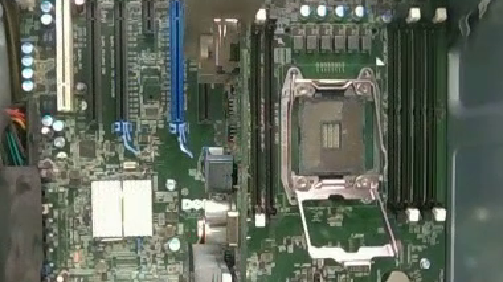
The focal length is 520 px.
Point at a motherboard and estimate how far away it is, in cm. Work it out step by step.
Location: (123, 212)
Edge pixels: (31, 119), (445, 111)
Apparent span = sqrt((445 - 31)^2 + (119 - 111)^2) = 414 px
Physical span ≈ 31.1 cm
Distance = focal length * physical span / apparent span = 520 * 31.1 / 414 = 39.1 cm
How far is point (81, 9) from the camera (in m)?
0.379
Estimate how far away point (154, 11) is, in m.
0.384
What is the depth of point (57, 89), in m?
0.385
